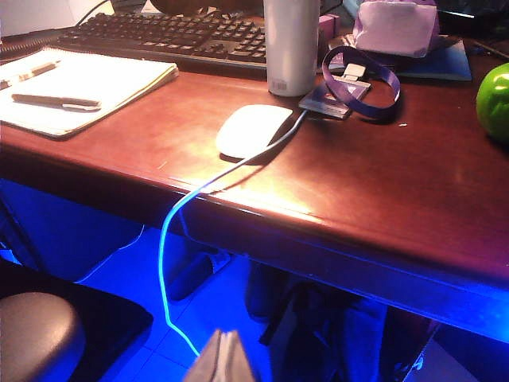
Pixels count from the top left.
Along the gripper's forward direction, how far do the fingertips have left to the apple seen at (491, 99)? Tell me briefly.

27.2 cm from the fingertips.

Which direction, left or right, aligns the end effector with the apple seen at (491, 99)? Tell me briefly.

I'd say right.

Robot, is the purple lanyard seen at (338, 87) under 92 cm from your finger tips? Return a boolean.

True

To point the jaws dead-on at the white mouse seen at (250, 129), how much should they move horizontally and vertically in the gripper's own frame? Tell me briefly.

It's 0.6 cm to the left and 4.8 cm down.

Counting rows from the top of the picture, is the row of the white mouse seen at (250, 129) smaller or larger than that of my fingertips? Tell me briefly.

The row number is smaller for the white mouse seen at (250, 129).

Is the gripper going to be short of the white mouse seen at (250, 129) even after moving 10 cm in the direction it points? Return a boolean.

True

